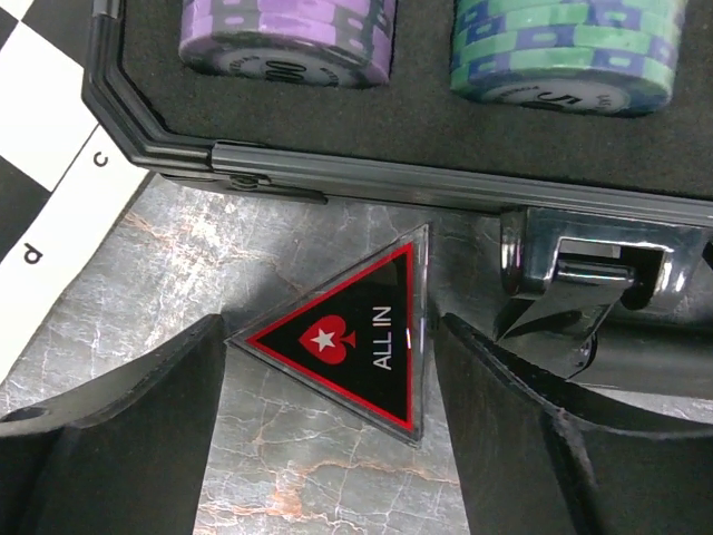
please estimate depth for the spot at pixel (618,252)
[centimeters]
10.4 centimeters.

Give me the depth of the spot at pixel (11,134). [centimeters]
14.4 centimeters.

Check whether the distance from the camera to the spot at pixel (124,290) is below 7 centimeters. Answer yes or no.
No.

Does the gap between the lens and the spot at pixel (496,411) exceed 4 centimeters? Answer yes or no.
Yes.

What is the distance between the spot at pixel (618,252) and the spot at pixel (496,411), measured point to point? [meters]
0.044 meters.

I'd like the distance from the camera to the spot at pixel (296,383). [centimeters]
15.4 centimeters.

